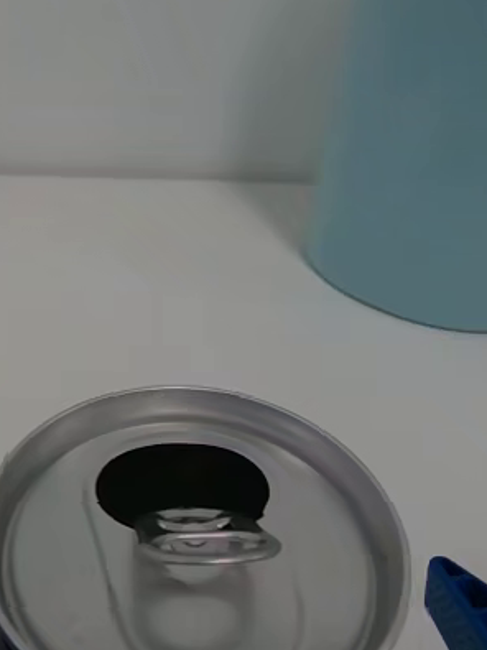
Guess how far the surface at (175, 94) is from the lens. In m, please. 0.444m
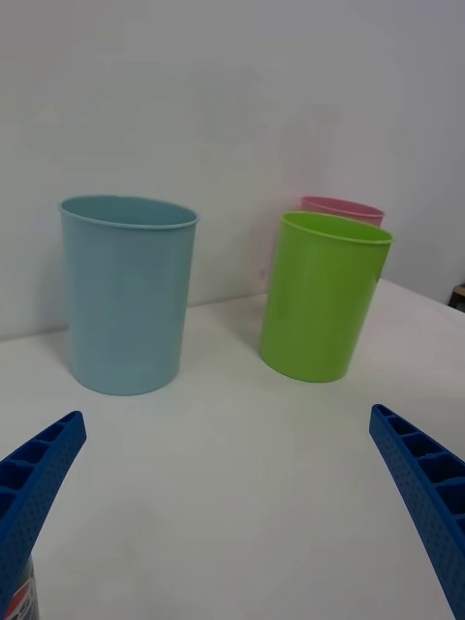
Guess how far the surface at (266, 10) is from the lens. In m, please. 0.580m
